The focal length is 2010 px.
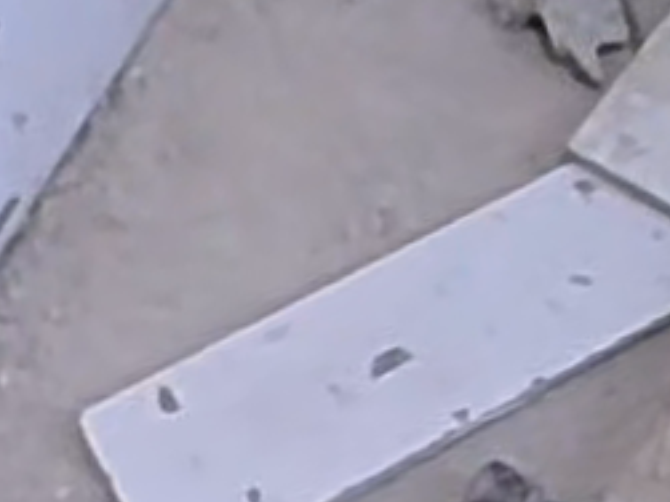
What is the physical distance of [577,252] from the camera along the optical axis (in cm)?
79.3

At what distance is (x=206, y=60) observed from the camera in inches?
33.79

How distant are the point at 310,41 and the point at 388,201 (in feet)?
0.288

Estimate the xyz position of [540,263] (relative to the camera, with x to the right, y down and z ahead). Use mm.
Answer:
(81, 5, 793)

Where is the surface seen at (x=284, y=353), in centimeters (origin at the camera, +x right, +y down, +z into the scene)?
(-1.9, 3.9, 78.5)

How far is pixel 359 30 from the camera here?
867 mm

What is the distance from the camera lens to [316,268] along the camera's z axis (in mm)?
806

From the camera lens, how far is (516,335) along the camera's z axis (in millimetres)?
783

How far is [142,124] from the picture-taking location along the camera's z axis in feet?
2.767

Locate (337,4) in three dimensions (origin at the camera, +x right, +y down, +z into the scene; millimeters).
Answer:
(1, -107, 874)

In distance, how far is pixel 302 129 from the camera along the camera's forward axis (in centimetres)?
84.4

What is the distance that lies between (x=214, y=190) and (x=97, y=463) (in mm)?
125

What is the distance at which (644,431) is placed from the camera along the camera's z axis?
75.2 cm

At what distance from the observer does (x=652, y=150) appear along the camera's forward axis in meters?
0.813
